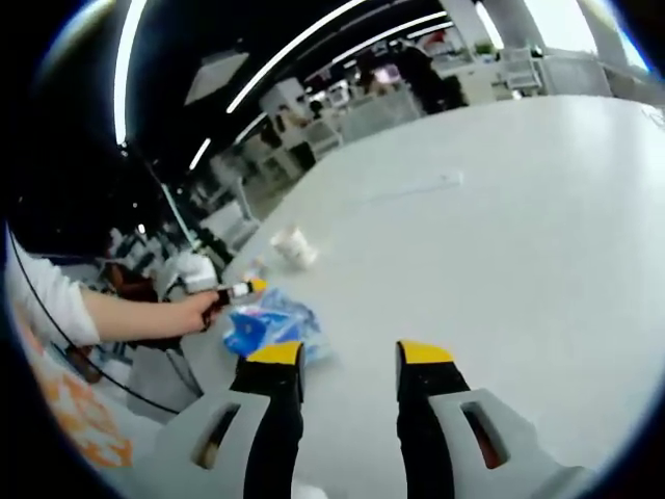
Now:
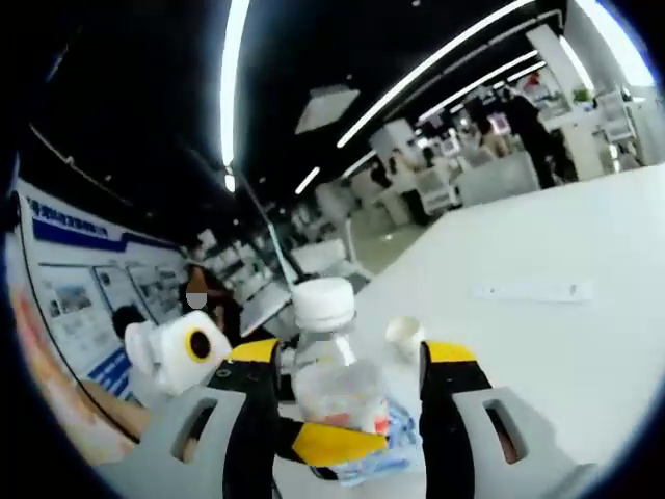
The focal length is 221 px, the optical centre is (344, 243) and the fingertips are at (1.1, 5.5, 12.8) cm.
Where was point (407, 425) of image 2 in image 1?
[308, 317]
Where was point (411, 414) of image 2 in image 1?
[309, 307]
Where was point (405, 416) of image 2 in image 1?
[304, 310]
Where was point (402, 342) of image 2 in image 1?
[285, 244]
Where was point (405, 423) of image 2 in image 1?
[306, 316]
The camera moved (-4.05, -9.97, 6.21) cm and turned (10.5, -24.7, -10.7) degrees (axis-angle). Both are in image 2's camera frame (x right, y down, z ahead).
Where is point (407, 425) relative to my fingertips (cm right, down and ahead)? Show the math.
Same point in image 1: (308, 317)
Lens distortion: too large to triangulate
Estimated depth ~ 23.6 cm
Right of the camera ~ 9.5 cm
Down from the camera ~ 27.5 cm
Offset = (right, down, depth) - fingertips = (9.5, 27.5, 23.6) - (1.1, 5.5, 12.8) = (8.4, 22.0, 10.8) cm
Between the fingers? no
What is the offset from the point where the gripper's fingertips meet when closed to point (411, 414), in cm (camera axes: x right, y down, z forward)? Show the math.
Same point in image 1: (309, 307)
Lens distortion: too large to triangulate
Estimated depth ~ 25.9 cm
Right of the camera ~ 10.7 cm
Down from the camera ~ 27.1 cm
Offset = (right, down, depth) - fingertips = (10.7, 27.1, 25.9) - (1.1, 5.5, 12.8) = (9.6, 21.6, 13.1) cm
Between the fingers? no
